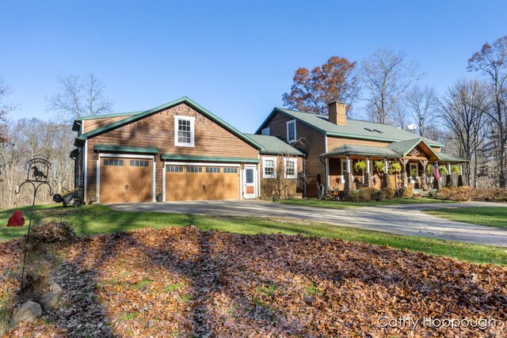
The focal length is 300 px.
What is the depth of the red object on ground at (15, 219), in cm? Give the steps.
Edges: (7, 222), (24, 221)
Physical span ≈ 24.9 cm
Apparent span = √((24 − 7)² + (222 − 221)²) = 17 px
Depth = focal length × physical span / apparent span = 300 × 24.9 / 17 = 439.4 cm
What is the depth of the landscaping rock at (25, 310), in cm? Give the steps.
Edges: (11, 317), (41, 307)
Physical span ≈ 37.9 cm
Apparent span = √((41 − 11)² + (317 − 307)²) = 32 px
Depth = focal length × physical span / apparent span = 300 × 37.9 / 32 = 355.3 cm
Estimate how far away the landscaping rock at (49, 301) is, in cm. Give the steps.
Edges: (39, 303), (59, 293)
Physical span ≈ 28.7 cm
Apparent span = √((59 − 39)² + (303 − 293)²) = 22 px
Depth = focal length × physical span / apparent span = 300 × 28.7 / 22 = 391.4 cm
